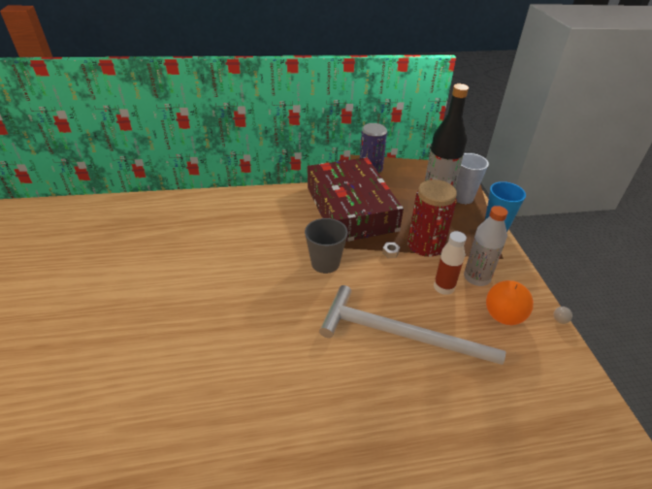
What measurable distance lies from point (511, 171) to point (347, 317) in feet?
6.046

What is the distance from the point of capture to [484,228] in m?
0.841

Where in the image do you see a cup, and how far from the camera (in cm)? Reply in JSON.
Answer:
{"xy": [470, 177], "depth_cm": 106.4}

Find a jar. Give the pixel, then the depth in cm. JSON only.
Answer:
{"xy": [432, 217], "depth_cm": 90.0}

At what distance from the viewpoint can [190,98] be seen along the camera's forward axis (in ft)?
4.237

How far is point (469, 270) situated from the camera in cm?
91.0

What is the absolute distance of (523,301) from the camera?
791 mm

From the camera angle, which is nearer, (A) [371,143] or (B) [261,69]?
(A) [371,143]

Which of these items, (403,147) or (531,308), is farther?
(403,147)

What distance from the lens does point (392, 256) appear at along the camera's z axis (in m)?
0.969

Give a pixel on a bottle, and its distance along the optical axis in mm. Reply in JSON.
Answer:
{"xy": [449, 142], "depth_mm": 972}

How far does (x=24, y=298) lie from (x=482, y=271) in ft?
2.865

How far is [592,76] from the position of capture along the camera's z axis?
193.6cm

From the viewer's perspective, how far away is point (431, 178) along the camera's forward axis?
3.440 ft

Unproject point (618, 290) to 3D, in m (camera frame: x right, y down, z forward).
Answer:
(1.370, 0.216, 2.037)

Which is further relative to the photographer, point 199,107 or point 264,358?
point 199,107

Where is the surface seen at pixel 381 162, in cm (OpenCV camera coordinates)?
(14.9, -21.9, 120.1)

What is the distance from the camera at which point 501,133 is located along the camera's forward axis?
94.75 inches

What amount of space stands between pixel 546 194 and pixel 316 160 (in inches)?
59.31

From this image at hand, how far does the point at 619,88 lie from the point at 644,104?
0.194 m
